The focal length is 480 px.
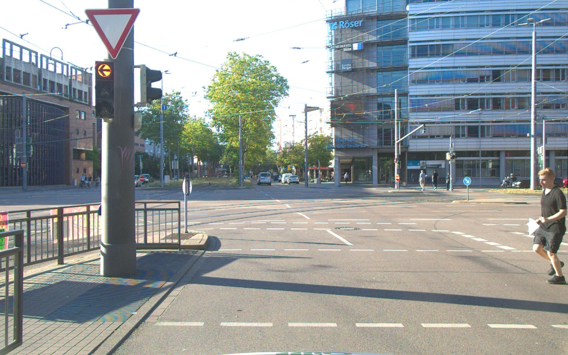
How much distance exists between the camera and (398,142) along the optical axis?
58.2 m

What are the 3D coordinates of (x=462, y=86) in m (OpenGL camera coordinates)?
(21.71, 10.42, -59.51)

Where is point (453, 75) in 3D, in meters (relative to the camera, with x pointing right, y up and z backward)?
(20.56, 11.76, -59.76)

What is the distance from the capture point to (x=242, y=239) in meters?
11.6

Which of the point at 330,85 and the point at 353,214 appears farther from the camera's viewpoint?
the point at 330,85

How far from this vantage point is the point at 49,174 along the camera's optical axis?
72228mm

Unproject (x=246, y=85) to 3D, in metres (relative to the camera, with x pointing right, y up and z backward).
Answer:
(-6.19, 12.66, -70.72)

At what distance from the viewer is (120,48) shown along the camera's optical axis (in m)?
7.26

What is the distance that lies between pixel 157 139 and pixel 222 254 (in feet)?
204

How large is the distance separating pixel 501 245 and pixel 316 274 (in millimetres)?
5616

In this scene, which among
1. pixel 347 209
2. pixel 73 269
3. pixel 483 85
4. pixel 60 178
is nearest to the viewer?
pixel 73 269

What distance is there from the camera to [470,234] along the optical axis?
12961 millimetres

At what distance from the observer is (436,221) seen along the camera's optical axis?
1630 centimetres

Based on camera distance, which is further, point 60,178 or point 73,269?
point 60,178

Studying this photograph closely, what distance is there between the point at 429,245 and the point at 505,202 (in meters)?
16.6

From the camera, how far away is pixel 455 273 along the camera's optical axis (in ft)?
25.2

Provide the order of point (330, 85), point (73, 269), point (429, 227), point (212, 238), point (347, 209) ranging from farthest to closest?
point (330, 85) → point (347, 209) → point (429, 227) → point (212, 238) → point (73, 269)

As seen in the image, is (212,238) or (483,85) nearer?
(212,238)

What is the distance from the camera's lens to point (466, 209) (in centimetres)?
2084

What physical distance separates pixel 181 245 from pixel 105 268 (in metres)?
2.65

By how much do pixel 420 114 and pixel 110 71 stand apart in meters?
56.9

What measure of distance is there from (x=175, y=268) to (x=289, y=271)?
1897mm

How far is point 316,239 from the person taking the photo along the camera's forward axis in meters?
11.8
